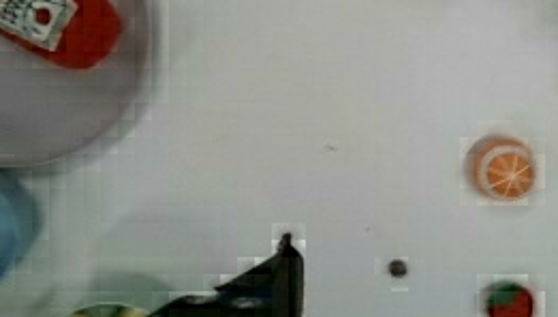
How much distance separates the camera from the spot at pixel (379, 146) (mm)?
578 mm or so.
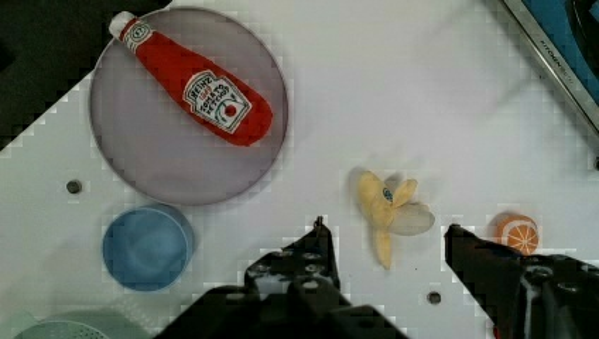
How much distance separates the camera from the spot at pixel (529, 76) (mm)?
585 mm or so.
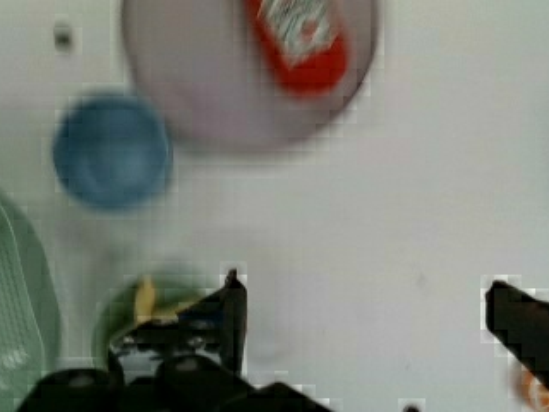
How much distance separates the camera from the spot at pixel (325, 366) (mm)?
553 mm or so.
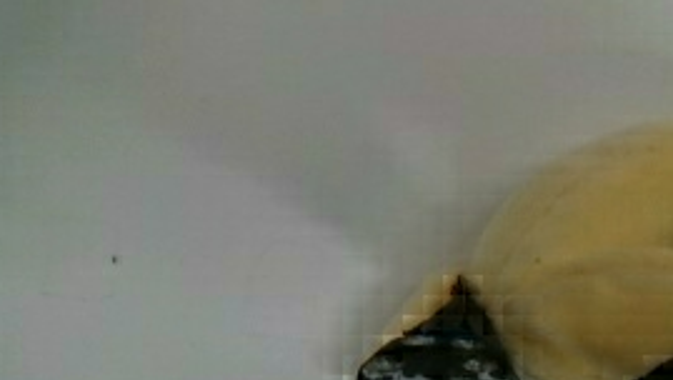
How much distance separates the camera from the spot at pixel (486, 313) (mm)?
150 mm or so.
